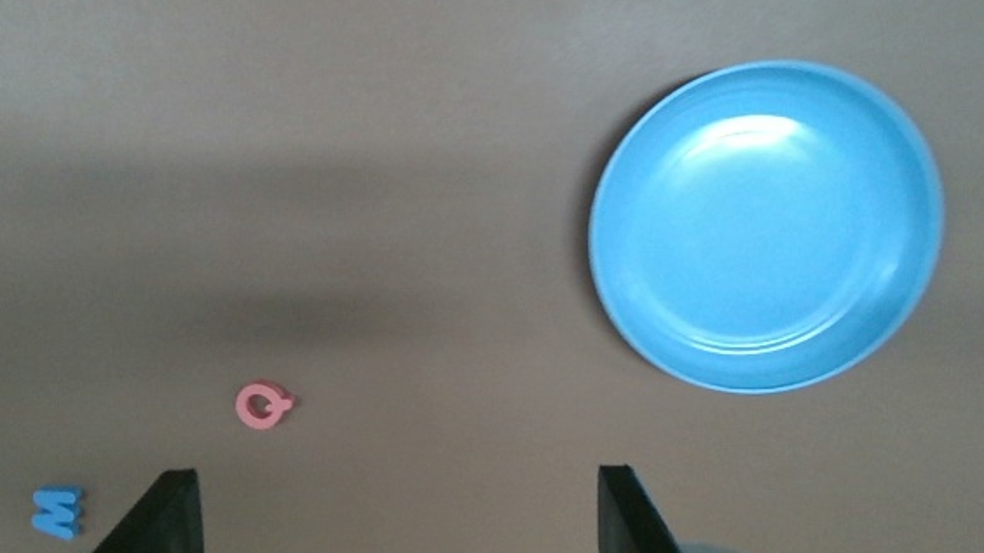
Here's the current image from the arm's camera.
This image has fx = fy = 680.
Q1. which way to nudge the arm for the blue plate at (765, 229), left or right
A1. The answer is right.

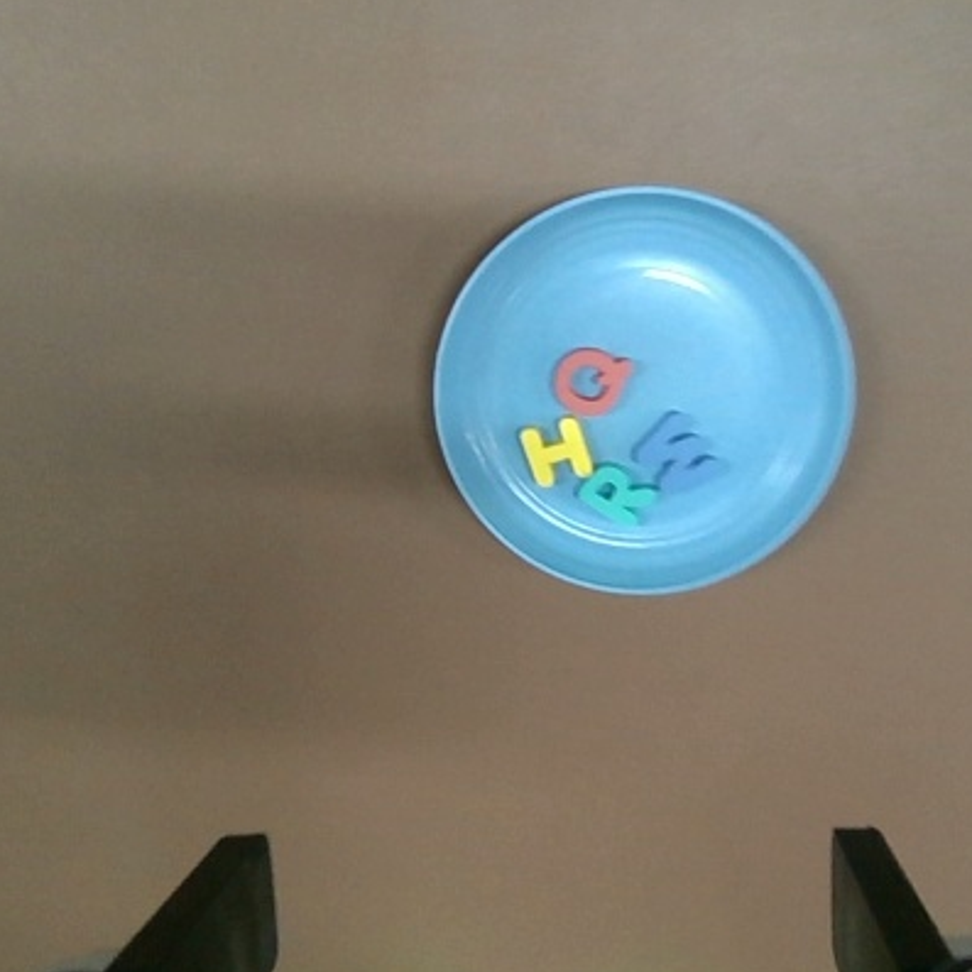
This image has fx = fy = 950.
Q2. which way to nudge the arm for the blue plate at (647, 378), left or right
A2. The answer is right.

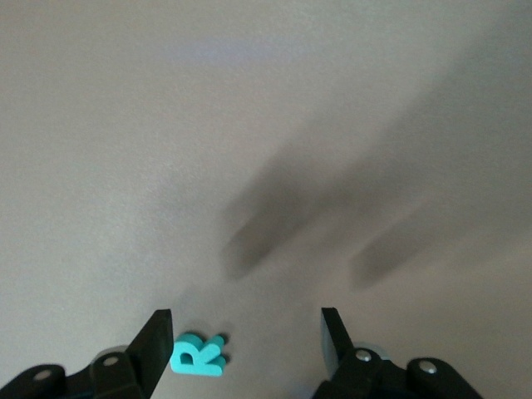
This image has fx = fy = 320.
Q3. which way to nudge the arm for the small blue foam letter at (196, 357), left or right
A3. The answer is left.

